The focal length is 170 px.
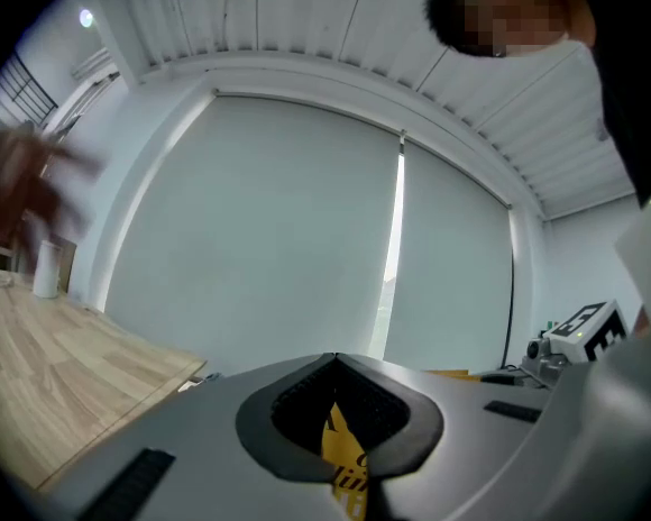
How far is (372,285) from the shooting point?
99.9cm

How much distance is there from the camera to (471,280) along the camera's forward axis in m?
1.139

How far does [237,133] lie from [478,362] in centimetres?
271.3

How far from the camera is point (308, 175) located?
3.396ft

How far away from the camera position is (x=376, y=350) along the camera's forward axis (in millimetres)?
940

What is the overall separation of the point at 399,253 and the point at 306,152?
0.921 m

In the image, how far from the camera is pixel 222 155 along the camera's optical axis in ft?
3.123

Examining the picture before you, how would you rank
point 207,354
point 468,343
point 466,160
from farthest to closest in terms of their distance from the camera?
point 466,160
point 468,343
point 207,354

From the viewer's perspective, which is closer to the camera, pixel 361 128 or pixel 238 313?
pixel 238 313

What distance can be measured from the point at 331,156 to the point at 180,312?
136.2 centimetres

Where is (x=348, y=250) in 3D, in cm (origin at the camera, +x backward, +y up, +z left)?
(-100.4, 5.7, -13.7)

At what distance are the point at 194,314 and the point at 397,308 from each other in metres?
1.181

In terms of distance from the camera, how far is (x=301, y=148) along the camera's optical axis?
3.484 ft

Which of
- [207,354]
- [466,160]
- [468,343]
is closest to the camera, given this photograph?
[207,354]

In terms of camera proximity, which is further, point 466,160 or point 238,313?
point 466,160

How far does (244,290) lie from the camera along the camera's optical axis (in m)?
0.855

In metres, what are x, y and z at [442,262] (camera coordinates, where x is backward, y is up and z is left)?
(-1.098, -0.004, -0.863)

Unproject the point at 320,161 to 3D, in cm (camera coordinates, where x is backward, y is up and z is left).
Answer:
(-107.1, 67.7, 3.8)

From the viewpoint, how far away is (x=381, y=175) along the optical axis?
1147 millimetres

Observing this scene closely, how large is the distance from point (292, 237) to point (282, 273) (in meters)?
0.211

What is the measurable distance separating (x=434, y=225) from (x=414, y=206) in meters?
0.218

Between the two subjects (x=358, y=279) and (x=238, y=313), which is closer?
(x=238, y=313)

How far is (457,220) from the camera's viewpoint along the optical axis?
1203 millimetres
